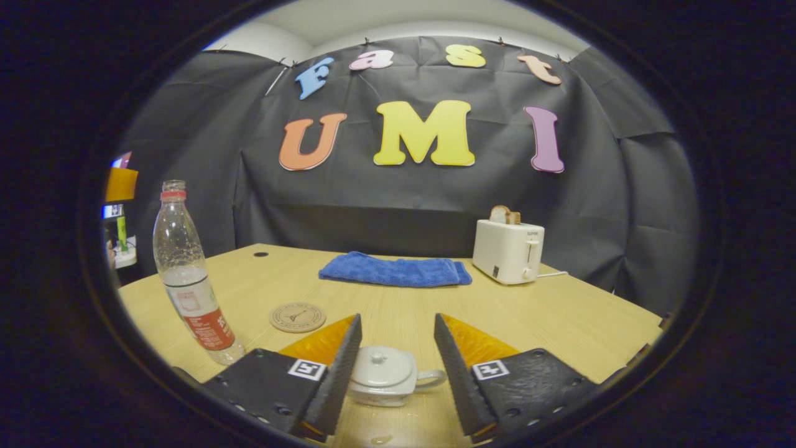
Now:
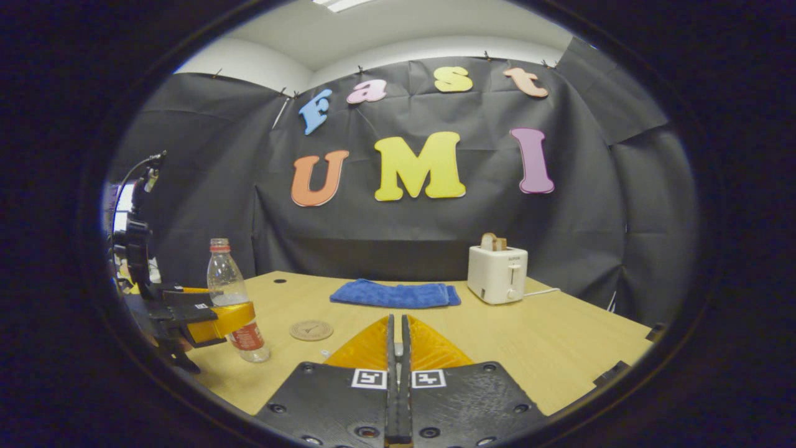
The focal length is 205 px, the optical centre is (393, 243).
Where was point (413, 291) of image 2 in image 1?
[417, 267]
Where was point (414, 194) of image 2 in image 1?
[418, 159]
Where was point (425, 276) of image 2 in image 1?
[423, 251]
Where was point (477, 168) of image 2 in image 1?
[487, 140]
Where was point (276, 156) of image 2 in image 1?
[266, 121]
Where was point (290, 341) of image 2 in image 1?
[271, 333]
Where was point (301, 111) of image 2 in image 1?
[298, 77]
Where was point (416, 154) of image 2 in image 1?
[423, 119]
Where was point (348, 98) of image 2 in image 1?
[351, 65]
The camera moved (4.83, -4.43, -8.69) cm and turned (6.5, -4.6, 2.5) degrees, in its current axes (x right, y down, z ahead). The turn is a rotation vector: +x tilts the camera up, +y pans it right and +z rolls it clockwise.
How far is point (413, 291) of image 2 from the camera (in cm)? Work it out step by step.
Match in image 1: (417, 267)
Lens distortion: too large to triangulate
Depth ≈ 62.6 cm
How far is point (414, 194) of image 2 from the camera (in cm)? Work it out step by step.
Match in image 1: (418, 159)
Lens distortion: too large to triangulate
Depth ≈ 80.3 cm
